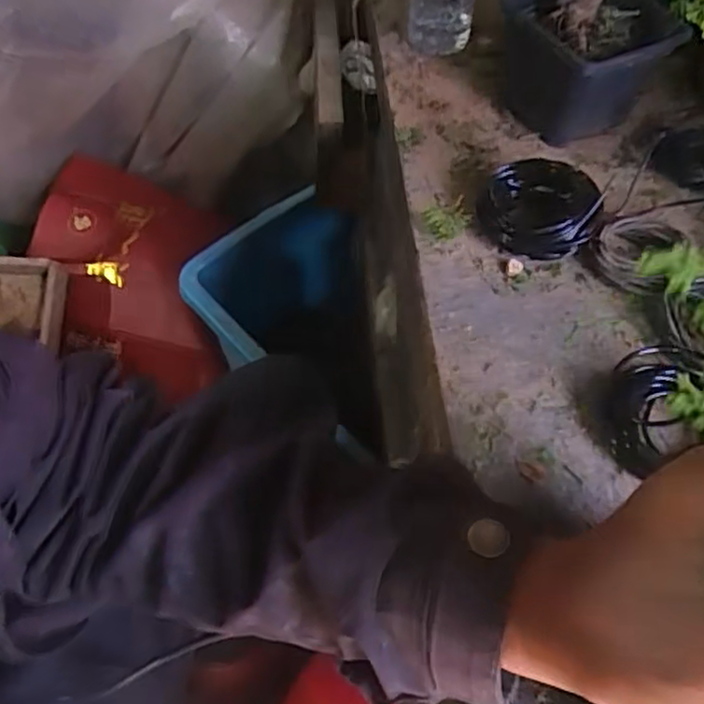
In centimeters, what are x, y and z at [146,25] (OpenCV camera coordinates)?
(-25.3, -40.1, 85.8)

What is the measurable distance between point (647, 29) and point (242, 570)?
0.547 metres

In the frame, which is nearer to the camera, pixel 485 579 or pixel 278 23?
pixel 485 579

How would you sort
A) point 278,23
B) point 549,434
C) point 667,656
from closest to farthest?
1. point 667,656
2. point 549,434
3. point 278,23

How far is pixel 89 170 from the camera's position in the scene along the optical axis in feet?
3.420

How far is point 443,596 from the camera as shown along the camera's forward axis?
248mm

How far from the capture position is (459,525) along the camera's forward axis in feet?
0.842

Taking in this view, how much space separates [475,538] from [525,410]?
0.664ft

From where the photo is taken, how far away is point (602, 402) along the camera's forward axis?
0.441 metres

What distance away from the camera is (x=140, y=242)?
0.999 m

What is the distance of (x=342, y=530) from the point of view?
260 millimetres

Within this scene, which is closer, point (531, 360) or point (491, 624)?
point (491, 624)

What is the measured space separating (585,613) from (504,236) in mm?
346

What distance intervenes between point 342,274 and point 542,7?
482 millimetres

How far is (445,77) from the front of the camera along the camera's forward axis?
646 mm

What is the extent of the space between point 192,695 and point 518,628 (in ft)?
1.972

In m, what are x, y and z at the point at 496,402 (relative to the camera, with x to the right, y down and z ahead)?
(0.091, 0.032, 0.442)

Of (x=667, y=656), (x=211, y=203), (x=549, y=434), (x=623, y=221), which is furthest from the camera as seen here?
(x=211, y=203)

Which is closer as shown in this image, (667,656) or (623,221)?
(667,656)

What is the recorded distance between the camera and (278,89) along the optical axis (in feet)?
3.064

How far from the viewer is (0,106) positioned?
93.2 centimetres

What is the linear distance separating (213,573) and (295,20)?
0.770 m

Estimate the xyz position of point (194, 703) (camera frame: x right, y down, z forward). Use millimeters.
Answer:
(-164, 366, 728)
